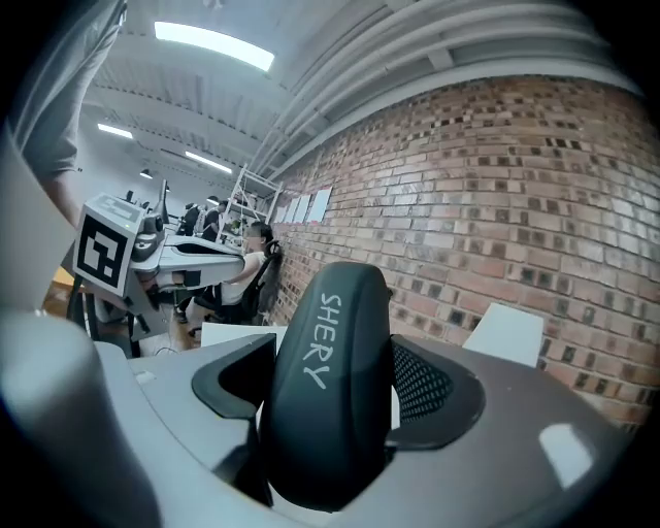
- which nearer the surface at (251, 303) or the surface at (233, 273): The surface at (233, 273)
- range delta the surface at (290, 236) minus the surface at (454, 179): 1.00 meters
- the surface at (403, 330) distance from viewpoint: 0.52 meters
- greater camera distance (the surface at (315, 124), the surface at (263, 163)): The surface at (263, 163)
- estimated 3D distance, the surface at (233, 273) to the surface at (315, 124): 2.36 meters
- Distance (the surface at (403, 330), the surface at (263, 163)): 3.74 meters
